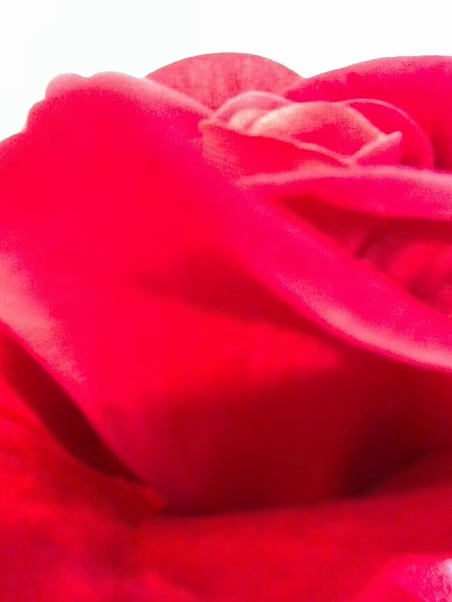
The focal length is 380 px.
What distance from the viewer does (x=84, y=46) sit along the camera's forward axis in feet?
0.675

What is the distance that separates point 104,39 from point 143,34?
2.2cm

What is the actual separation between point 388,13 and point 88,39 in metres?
0.211

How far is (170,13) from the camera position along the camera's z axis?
0.217 metres

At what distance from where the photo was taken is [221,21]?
0.229 metres

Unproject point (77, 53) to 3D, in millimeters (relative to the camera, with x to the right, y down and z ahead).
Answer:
(-81, -136, 206)

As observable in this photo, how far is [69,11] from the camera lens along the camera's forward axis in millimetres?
198

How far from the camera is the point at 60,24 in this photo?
198 mm

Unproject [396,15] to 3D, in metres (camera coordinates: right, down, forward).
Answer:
(0.123, -0.206, 0.274)

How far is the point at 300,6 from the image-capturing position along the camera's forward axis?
9.62 inches

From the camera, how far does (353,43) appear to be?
267 mm

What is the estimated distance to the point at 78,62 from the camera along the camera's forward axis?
20.7cm

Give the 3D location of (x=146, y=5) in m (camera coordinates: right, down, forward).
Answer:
(-0.044, -0.166, 0.211)

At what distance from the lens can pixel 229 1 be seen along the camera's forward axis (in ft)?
0.744
